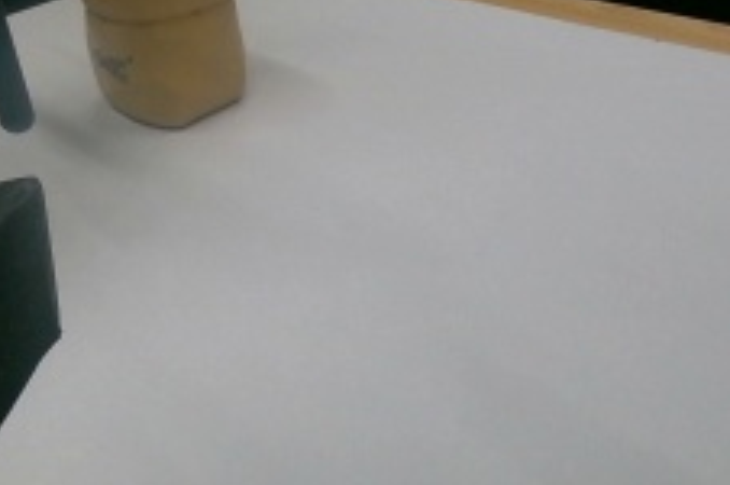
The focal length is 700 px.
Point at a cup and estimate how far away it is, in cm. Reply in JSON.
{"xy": [163, 33], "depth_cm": 32.6}
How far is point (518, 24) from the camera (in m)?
0.440
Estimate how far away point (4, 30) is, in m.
0.226
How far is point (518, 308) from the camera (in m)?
0.230
